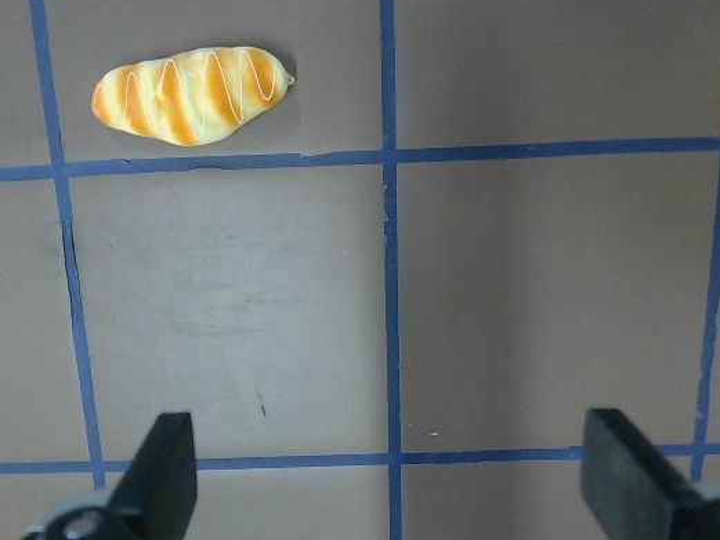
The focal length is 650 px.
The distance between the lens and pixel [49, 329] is 492mm.
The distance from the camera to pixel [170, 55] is 446mm.
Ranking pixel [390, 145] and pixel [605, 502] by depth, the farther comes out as pixel [390, 145].
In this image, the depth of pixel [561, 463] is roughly 519mm.
